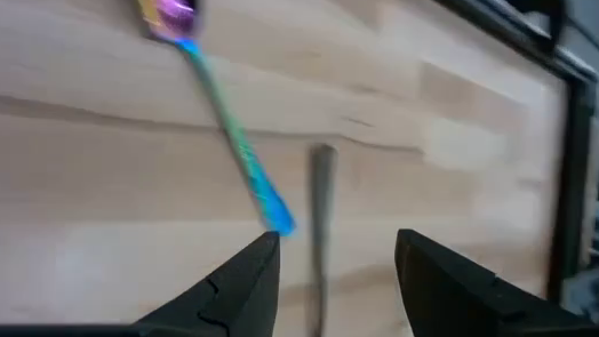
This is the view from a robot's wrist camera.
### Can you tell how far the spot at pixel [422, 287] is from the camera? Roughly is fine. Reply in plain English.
That's 9 centimeters.

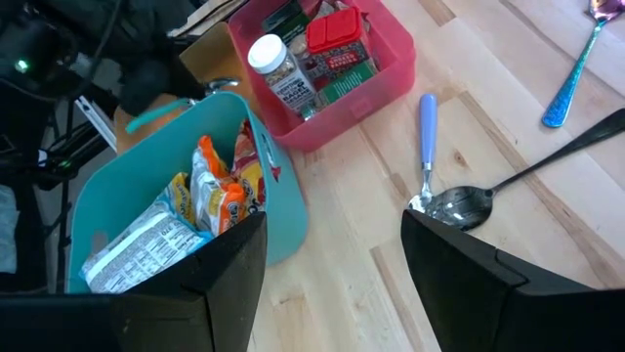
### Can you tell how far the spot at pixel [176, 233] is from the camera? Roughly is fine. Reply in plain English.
That's 36 centimeters.

